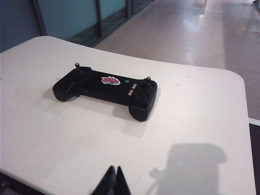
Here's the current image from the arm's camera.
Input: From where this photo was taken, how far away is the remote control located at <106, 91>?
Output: Depth: 0.405 m.
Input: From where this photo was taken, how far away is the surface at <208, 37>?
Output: Depth: 2.730 m.
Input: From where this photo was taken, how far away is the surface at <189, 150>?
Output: Depth: 0.322 m.
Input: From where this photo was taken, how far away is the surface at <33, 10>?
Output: Depth: 1.429 m.
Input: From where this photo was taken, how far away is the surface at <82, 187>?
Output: Depth: 0.271 m.
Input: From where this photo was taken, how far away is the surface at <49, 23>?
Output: Depth: 1.626 m.
